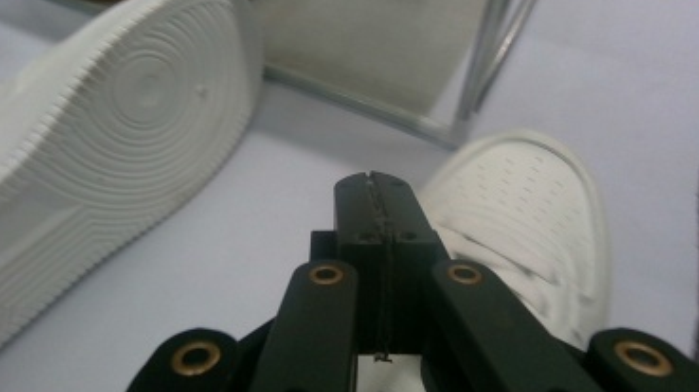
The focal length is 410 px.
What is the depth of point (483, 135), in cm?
27.7
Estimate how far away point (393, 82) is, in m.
0.31
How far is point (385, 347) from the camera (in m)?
0.08
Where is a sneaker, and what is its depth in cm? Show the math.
Position in the image: (74, 150)
Edges: (1, 83), (126, 242)
Size in the image = sqrt((126 - 1)^2 + (242 - 83)^2) = 202 px
Physical size: about 10.4 cm
Distance from the camera = focal length * physical size / size in the image = 410 * 10.4 / 202 = 21.1 cm
